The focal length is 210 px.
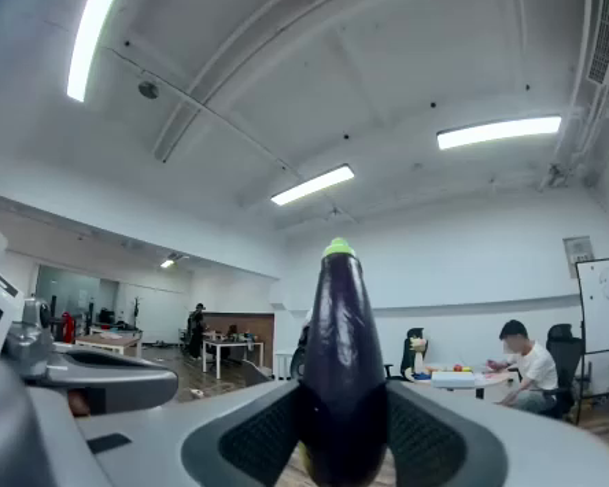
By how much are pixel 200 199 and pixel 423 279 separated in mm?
3936

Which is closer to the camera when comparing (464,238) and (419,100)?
(419,100)

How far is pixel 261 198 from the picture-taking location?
389.7 cm

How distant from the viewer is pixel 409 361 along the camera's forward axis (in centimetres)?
237.8

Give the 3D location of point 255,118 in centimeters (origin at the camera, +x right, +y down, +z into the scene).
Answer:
(-64.2, -156.2, 252.6)

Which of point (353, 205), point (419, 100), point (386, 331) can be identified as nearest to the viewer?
point (419, 100)

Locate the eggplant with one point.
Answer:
(343, 368)

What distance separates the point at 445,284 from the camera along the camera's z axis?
2616 mm

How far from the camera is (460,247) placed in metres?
2.62

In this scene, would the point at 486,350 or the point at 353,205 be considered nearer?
the point at 486,350

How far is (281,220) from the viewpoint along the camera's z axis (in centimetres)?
464.4

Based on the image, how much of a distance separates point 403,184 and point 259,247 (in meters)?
2.98

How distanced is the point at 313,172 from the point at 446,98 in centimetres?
206.2

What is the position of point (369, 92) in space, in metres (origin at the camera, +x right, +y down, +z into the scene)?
(0.626, -1.673, 2.009)

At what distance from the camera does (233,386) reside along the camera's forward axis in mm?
3451

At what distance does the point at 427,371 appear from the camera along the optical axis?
1442 mm

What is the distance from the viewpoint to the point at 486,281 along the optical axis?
88.00 inches

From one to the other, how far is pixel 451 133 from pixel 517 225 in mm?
1999
